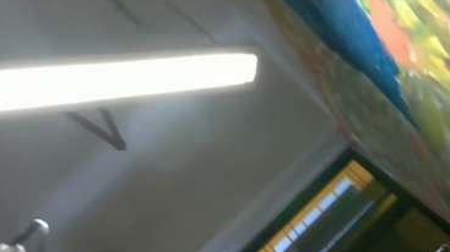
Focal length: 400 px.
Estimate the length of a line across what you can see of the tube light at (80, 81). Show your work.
True size ~ 13.9 cm
Endpoints: (79, 64), (83, 101)
Apparent size = sqrt((83 - 79)**2 + (101 - 64)**2) = 37 px
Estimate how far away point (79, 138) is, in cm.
209.8
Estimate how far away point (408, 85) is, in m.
1.323
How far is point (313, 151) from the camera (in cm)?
305.0
